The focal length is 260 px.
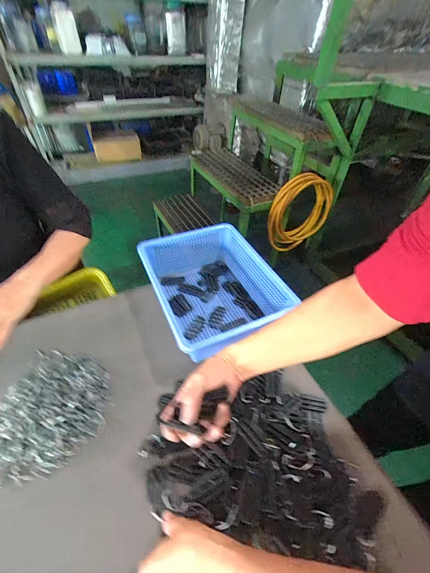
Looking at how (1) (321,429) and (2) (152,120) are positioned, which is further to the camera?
(2) (152,120)

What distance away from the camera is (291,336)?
356 mm

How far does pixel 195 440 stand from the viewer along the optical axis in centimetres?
31.0

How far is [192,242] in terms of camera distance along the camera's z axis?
64.1 centimetres

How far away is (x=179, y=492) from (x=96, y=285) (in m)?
0.544

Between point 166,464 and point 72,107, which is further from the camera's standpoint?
point 72,107

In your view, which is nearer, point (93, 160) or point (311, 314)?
point (311, 314)

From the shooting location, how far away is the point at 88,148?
2358 millimetres

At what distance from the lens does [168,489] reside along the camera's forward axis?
363 millimetres

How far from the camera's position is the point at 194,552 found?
0.250 metres

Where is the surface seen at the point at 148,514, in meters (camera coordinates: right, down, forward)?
(-0.088, 0.302, 0.346)

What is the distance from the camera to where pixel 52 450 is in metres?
0.384

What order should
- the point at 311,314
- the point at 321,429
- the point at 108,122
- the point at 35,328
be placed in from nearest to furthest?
the point at 311,314 < the point at 321,429 < the point at 35,328 < the point at 108,122

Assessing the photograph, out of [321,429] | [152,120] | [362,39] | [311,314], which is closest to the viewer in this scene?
[311,314]

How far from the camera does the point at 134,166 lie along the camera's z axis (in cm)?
250.1

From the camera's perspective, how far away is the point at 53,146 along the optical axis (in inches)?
86.07

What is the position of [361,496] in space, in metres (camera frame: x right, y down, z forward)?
(0.207, 0.297, 0.369)

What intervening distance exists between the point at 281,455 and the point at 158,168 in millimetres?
2737

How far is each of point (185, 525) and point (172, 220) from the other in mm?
1351

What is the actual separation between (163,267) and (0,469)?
444 mm

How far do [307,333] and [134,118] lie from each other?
8.180 ft

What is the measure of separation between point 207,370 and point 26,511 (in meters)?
0.305

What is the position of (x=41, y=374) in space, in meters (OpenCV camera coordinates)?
(-0.308, 0.156, 0.463)
